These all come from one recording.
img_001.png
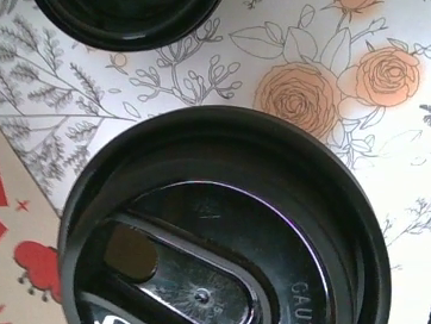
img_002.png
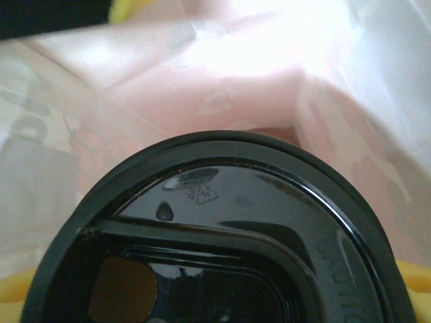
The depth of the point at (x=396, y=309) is 5.6 cm.
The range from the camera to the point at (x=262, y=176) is 7.2 cm.
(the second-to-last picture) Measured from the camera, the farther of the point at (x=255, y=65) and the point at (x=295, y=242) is the point at (x=255, y=65).
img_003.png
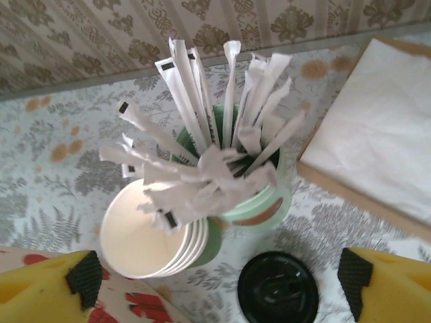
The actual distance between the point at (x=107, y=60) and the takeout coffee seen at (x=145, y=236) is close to 44.9 cm.
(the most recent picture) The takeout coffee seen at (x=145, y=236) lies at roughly 24.3 cm from the camera.
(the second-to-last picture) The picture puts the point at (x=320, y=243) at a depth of 6.5 cm.
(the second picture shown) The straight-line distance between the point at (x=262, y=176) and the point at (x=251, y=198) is 0.7 cm.
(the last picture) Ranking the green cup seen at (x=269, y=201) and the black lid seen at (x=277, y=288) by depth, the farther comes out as the black lid.
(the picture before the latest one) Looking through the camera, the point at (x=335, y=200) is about 6.6 cm away.
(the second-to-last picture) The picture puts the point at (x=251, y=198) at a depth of 7.1 cm.
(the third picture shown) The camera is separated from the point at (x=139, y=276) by 21.7 cm.
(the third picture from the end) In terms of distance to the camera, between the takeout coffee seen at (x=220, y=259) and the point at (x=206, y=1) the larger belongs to the point at (x=206, y=1).
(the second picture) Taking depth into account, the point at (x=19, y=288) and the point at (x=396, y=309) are 8.8 cm apart.
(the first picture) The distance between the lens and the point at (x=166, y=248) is 12.3 cm.
